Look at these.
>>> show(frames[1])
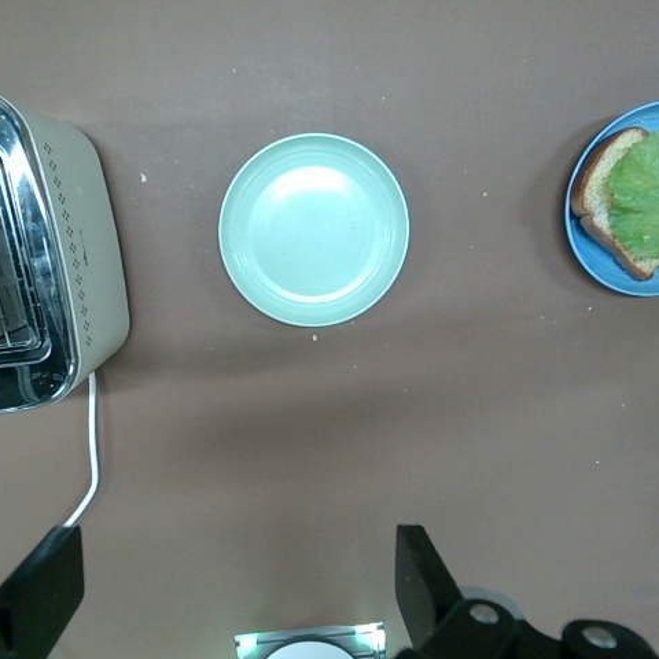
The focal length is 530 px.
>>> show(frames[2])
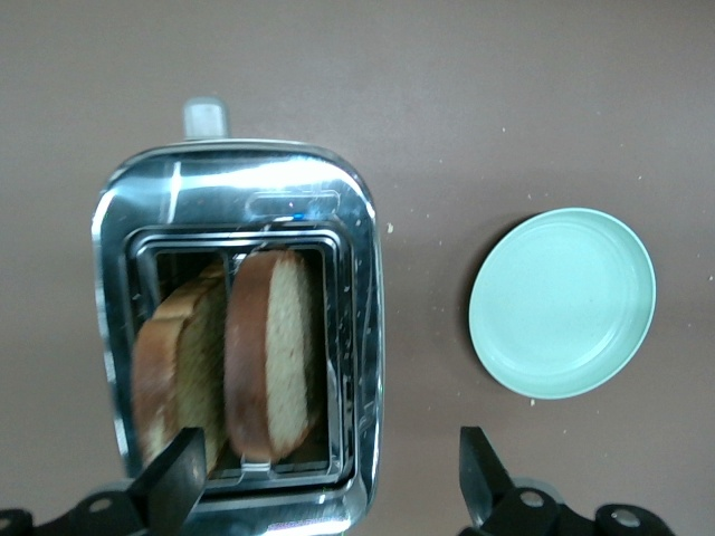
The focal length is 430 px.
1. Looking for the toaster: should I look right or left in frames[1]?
Left
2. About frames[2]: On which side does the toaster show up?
Left
